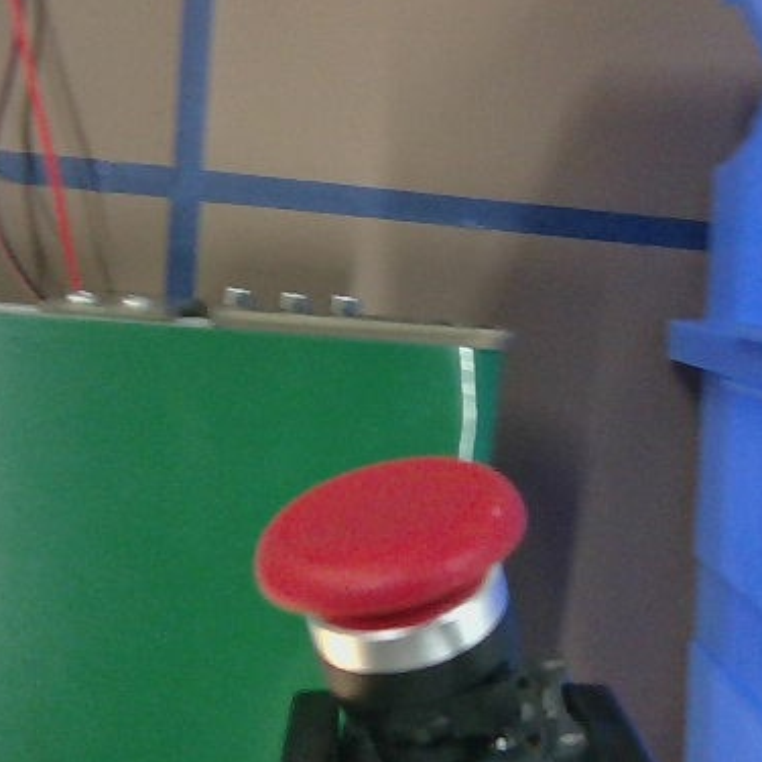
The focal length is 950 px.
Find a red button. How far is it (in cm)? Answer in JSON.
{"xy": [389, 545], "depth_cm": 14.1}
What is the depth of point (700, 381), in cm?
32.9
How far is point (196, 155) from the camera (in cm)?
30.4
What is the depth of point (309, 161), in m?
0.307
